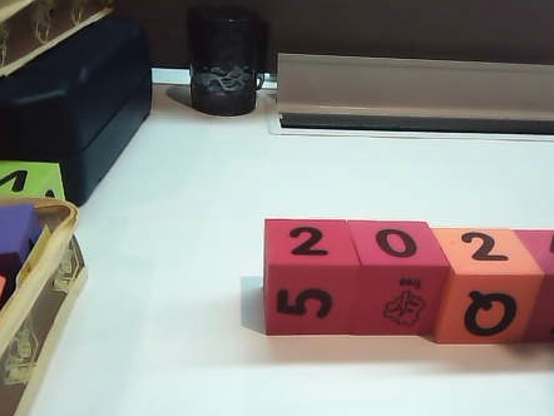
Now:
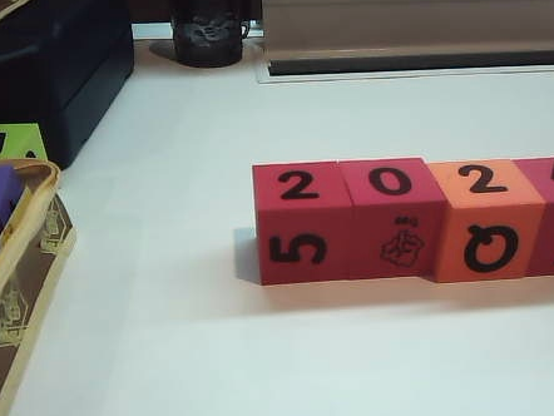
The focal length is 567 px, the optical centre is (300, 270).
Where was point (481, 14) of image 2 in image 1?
[486, 82]
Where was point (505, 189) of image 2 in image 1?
[506, 258]
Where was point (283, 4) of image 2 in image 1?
[298, 61]
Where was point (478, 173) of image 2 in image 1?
[480, 241]
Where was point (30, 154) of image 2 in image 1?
[50, 193]
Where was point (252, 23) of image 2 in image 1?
[266, 75]
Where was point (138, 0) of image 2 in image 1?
[159, 46]
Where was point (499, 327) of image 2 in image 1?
[496, 392]
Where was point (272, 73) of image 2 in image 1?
[283, 125]
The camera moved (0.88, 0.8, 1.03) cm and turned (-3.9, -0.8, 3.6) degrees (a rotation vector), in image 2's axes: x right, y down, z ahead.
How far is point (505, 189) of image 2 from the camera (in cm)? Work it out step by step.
Same point in image 1: (506, 258)
Lens distortion: small
Corrected for the turn = (506, 258) rotated by (3.9, 0.8, -3.6) degrees = (514, 206)
Shift in y = 206 - 189 = 17 px
Pixels from centre = 206 - 270 = -64 px
Depth = (focal length × move down - pixels from centre × move ahead) / shift = (567 × 0.8 - (-64) × 1.03) / 17 = (453.6 - (-65.92)) / 17 = 519.52 / 17 = 30.6 cm
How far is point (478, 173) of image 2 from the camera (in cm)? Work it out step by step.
Same point in image 1: (480, 241)
Lens distortion: small
Corrected for the turn = (480, 241) rotated by (3.9, 0.8, -3.6) degrees = (487, 190)
Shift in y = 190 - 173 = 17 px
Pixels from centre = 190 - 270 = -80 px
Depth = (focal length × move down - pixels from centre × move ahead) / shift = (567 × 0.8 - (-80) × 1.03) / 17 = (453.6 - (-82.4)) / 17 = 536 / 17 = 31.5 cm
